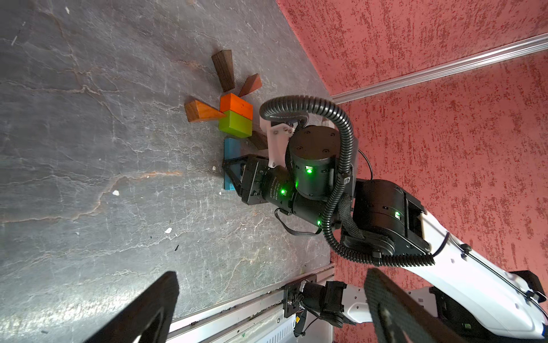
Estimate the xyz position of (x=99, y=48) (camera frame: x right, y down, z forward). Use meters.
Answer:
(-0.195, -0.128, 0.217)

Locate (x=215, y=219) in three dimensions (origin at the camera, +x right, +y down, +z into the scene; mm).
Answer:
(-97, 80, 335)

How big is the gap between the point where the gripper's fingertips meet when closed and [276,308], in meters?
0.458

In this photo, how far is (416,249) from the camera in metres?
0.202

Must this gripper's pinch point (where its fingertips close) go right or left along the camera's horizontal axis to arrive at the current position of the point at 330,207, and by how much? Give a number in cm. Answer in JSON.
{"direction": "right", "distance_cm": 6.1}

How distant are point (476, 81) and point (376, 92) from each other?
0.327 m

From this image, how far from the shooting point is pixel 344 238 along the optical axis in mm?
214

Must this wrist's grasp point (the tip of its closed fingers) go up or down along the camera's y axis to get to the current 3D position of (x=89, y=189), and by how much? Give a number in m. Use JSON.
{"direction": "up", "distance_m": 0.031}

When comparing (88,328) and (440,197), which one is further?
(440,197)

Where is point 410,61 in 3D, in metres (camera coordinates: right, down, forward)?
(0.540, -0.395, 0.746)

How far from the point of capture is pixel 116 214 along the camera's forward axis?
0.222m

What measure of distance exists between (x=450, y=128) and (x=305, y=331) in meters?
0.832

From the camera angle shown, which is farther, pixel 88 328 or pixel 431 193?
pixel 431 193

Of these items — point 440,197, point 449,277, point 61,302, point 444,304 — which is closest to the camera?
point 61,302

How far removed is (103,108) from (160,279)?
0.222 m

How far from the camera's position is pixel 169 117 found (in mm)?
279

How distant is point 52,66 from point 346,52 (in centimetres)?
80.1

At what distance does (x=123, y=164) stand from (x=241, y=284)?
0.936 feet

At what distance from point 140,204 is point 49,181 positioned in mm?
82

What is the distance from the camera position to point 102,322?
206 mm

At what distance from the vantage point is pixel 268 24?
0.515 m

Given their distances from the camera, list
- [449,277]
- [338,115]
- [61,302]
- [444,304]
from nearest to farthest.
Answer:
[338,115] → [61,302] → [449,277] → [444,304]

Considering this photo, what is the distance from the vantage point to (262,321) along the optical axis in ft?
1.373

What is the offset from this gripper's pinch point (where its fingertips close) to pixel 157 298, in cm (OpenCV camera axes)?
(-4.7, -0.1, -1.6)

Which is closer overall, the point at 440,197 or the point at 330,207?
the point at 330,207

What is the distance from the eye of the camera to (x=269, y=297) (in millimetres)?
445

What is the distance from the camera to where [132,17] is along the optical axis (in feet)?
0.809
